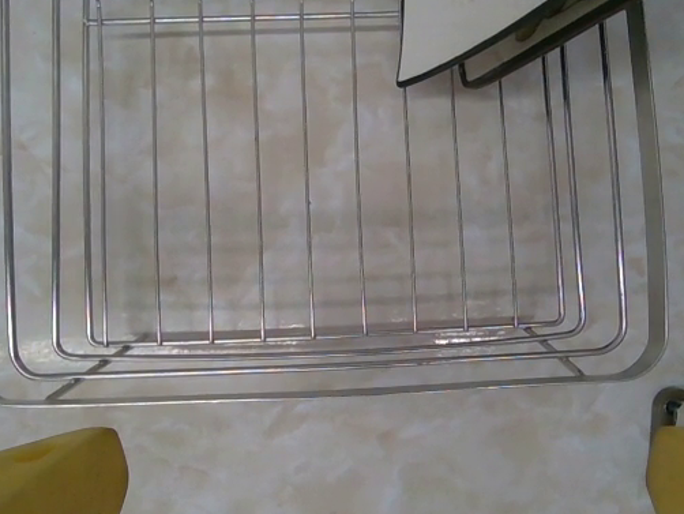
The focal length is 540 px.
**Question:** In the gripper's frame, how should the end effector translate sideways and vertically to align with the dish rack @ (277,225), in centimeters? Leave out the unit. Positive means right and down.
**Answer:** -6.8, 6.1

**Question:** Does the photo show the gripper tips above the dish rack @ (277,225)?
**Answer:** No.

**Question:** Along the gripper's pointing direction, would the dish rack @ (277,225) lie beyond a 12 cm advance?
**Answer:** Yes.

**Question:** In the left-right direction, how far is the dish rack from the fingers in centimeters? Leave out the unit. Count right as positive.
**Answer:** -6.8

